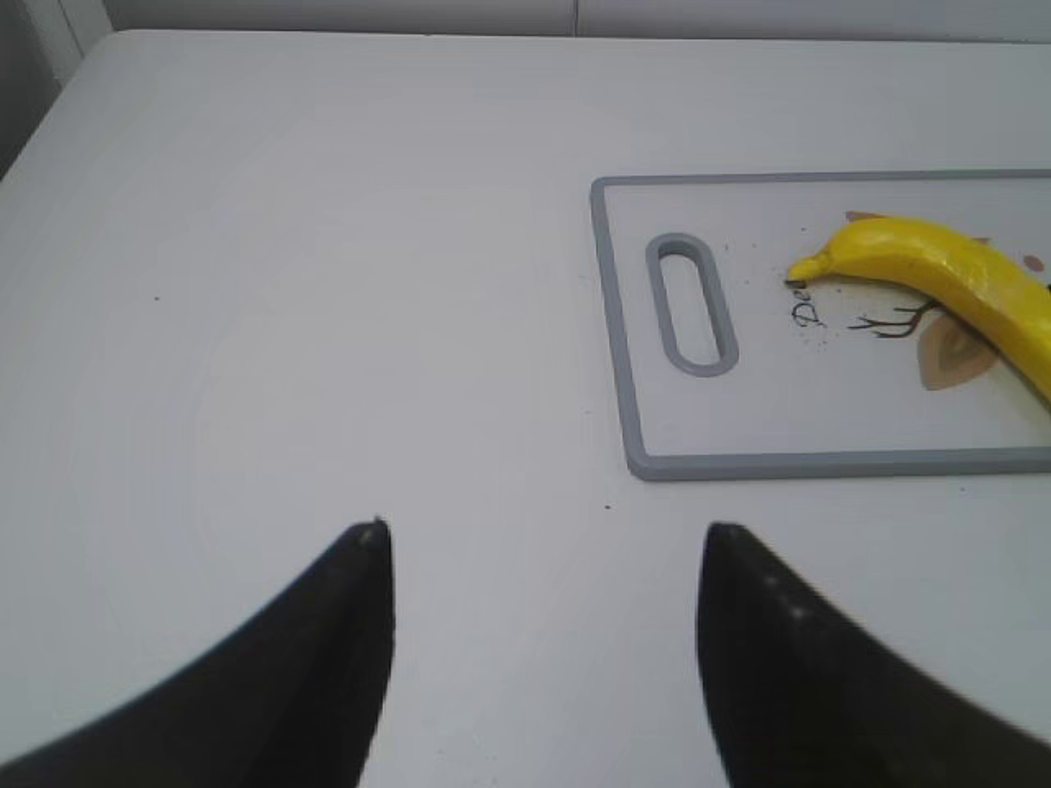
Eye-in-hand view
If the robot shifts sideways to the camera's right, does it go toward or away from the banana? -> toward
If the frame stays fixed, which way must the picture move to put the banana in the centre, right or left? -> left
